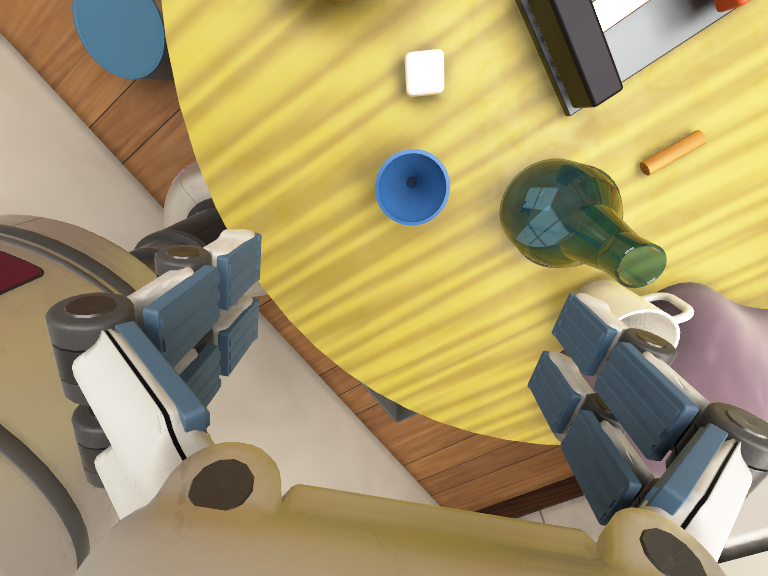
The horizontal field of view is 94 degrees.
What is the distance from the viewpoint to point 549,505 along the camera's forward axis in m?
1.69

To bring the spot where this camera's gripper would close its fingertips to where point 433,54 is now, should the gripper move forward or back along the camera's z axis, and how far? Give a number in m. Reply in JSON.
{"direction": "forward", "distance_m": 0.213}

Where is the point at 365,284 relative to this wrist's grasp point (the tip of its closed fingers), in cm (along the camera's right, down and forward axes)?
(-3.5, -1.6, 35.7)

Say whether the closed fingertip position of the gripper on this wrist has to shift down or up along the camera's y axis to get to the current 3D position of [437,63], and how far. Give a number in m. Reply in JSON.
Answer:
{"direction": "up", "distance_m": 0.239}

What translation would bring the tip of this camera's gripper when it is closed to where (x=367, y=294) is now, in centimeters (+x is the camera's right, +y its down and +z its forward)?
(-3.2, -0.2, 36.4)

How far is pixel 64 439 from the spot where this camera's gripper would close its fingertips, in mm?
295

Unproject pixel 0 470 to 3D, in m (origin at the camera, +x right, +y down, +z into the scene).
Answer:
(-0.246, 0.117, 0.230)

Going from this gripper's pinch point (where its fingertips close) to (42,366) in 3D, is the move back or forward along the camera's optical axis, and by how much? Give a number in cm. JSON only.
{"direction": "forward", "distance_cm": 12.5}

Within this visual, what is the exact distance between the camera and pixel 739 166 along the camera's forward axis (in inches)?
16.45

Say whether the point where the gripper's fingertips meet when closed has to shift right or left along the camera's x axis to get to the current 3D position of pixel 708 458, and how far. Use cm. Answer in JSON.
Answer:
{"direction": "right", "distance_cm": 5.5}

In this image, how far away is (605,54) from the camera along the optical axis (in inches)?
12.84

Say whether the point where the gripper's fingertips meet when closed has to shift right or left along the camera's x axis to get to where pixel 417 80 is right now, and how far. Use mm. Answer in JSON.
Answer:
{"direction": "right", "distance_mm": 26}

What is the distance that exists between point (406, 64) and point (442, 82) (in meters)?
0.04

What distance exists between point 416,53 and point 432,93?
1.57 inches

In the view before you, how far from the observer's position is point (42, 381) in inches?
10.59

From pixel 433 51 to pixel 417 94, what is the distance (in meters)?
0.04

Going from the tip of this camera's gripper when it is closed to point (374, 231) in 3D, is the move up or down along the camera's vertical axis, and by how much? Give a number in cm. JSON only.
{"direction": "up", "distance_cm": 8.5}

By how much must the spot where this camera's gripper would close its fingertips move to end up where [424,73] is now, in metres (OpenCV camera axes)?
(0.033, -0.231, 0.220)

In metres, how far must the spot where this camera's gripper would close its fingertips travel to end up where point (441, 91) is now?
0.32

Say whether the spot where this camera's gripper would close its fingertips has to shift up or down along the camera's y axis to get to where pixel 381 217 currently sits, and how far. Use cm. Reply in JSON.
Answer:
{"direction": "up", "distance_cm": 10.2}
